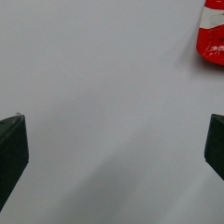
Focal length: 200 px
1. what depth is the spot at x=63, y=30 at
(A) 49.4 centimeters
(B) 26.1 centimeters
(B)
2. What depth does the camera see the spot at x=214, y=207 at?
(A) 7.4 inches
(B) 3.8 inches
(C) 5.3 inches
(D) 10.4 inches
(C)
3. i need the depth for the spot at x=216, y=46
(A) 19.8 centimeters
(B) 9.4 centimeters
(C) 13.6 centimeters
(A)
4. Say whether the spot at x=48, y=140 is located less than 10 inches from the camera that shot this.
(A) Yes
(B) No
(A)
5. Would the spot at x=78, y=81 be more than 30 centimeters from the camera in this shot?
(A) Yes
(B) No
(B)
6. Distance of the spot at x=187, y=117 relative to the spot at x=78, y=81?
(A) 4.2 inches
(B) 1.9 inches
(A)
